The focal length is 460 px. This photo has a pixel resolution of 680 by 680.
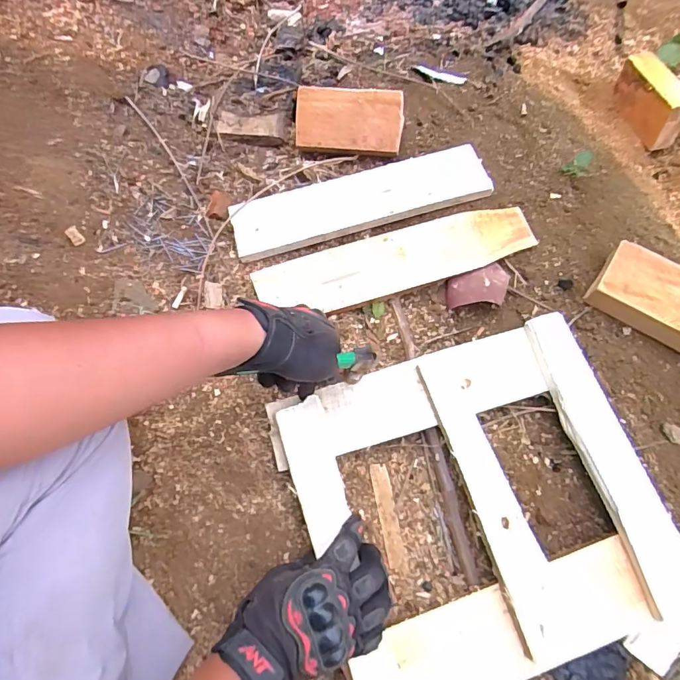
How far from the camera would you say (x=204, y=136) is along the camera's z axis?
0.750 meters

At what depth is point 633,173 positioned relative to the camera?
2.705 ft

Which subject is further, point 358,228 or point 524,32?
point 524,32

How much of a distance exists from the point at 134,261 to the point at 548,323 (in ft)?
1.826

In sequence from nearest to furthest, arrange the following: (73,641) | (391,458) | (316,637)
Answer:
1. (73,641)
2. (316,637)
3. (391,458)

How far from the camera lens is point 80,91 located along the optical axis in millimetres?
701

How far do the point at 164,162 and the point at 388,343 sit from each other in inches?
17.66

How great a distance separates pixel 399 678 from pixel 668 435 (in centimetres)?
43.7

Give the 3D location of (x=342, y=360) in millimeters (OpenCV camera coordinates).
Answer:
(3, 23, 524)

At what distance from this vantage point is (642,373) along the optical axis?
1.988ft

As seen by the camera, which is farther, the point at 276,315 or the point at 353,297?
the point at 353,297

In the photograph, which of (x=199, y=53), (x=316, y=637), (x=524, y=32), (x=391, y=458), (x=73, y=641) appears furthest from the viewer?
(x=524, y=32)

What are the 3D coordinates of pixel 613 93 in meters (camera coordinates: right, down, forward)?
(0.527, -0.475, 0.879)

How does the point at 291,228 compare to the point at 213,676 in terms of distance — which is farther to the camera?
the point at 291,228

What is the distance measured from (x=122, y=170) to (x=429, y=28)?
66.7 centimetres

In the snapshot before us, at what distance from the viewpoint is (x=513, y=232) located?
26.05 inches

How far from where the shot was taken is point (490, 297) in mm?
619

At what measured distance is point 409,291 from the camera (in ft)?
2.101

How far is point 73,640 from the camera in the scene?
34.0cm

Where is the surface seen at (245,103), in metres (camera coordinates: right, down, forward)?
(-0.164, -0.410, 0.792)

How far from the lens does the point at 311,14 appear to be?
92.8 centimetres

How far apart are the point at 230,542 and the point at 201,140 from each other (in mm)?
611

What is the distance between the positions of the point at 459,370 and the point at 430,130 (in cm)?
42.7
